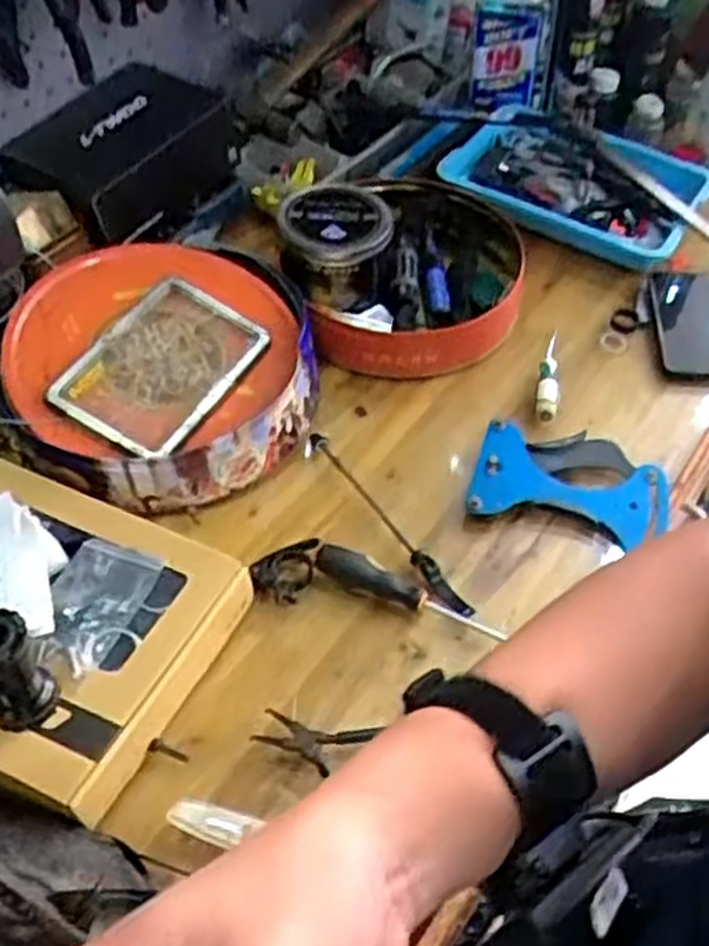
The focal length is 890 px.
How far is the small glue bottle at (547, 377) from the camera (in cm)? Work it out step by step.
Edges: (555, 331), (547, 422)
Real size ≈ 10.1 cm
Size in the image = √((555 − 547)² + (422 − 331)²) = 91 px
Distance from the camera = focal length × real size ÷ size in the image = 890 × 10.1 ÷ 91 = 98.8 cm
